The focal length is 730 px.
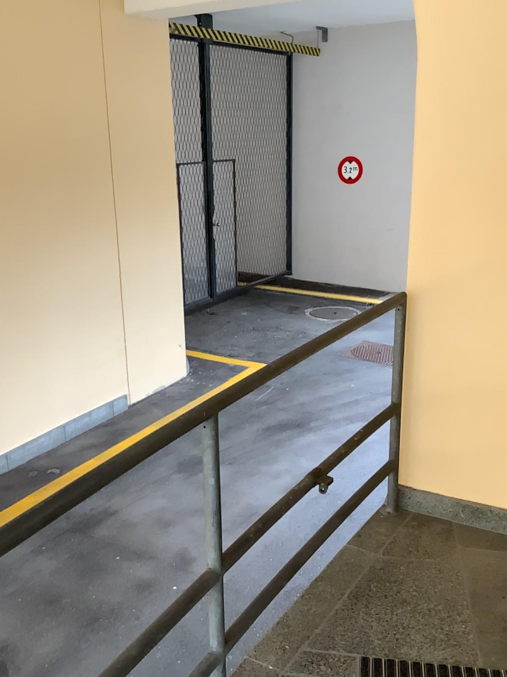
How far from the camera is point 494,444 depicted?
2.88 meters

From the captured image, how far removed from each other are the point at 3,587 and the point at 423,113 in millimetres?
3310

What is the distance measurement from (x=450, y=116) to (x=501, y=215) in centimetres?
40

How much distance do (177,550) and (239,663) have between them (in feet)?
7.60

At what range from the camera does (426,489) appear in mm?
3054

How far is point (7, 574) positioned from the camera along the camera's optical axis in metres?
4.17

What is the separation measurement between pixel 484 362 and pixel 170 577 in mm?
2277

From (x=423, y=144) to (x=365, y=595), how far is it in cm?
164

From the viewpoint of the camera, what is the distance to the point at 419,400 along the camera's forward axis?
296 cm

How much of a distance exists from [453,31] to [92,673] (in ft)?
10.3

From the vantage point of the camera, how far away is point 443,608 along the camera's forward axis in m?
2.44

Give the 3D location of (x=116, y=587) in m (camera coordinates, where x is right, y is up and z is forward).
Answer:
(-0.76, -1.39, 4.00)

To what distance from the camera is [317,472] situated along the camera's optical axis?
241 centimetres

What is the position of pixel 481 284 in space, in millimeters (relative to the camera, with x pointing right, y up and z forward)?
(853, 203, 2748)

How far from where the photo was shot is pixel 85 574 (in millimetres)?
4100

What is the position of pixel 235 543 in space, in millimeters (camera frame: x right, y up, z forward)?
(-45, -511, 1799)

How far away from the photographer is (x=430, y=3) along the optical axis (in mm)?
2589

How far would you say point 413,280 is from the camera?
2.85 meters
